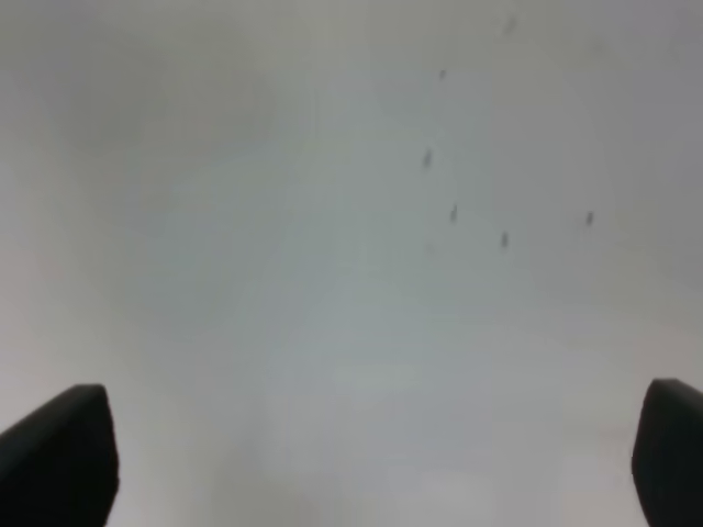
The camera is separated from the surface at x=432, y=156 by 11.1 in.
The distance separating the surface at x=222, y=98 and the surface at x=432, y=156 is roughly 3.8 in.
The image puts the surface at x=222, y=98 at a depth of 11.8 in.
